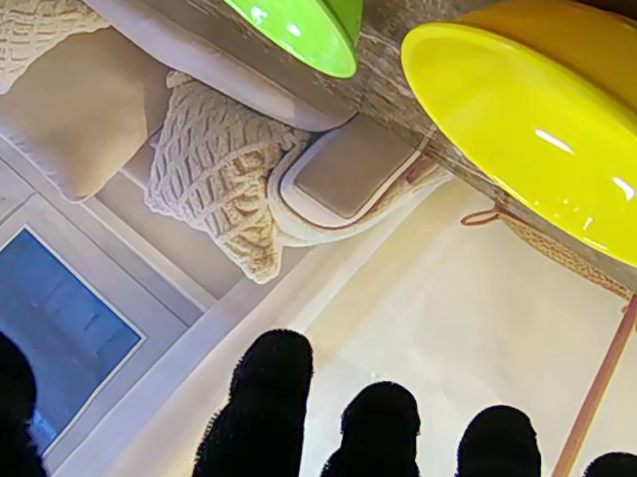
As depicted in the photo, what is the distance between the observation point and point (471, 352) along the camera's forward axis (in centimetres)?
53.0

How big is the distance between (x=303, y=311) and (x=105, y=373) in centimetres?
20.8

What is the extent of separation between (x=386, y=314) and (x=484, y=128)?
0.970ft

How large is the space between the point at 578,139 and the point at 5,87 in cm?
74.2

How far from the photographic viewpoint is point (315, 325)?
56.3 cm

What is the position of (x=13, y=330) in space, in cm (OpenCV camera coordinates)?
(-32.3, 9.8, 63.0)

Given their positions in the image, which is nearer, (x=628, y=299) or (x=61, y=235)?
(x=628, y=299)

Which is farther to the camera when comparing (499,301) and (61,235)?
(61,235)

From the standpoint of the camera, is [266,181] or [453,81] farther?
[266,181]

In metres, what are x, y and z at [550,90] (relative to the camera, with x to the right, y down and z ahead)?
(0.097, -0.061, 0.264)

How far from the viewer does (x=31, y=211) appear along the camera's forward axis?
0.69m

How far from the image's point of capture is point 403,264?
0.57m

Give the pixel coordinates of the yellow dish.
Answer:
[586,130]

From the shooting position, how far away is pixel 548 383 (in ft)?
1.68

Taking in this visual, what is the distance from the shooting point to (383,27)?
39.6 centimetres

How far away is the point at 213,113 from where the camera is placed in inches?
28.05

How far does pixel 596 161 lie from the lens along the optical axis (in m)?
0.27

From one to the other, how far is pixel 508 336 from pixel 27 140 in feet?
1.95
